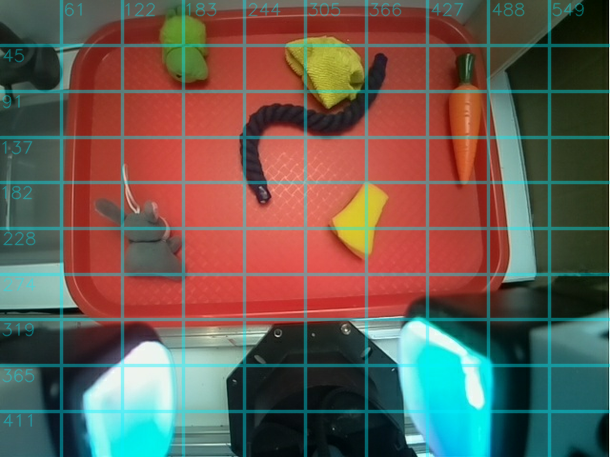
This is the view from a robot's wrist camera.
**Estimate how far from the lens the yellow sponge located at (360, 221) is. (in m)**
about 0.273 m

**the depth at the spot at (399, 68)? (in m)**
about 0.315 m

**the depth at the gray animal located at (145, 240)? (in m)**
about 0.264 m

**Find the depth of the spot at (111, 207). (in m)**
about 0.254 m

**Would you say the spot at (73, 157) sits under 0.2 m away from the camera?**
no

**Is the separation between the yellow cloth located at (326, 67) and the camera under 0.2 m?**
no

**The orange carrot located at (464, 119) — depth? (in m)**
about 0.295 m

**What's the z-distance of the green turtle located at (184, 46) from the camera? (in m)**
about 0.285 m

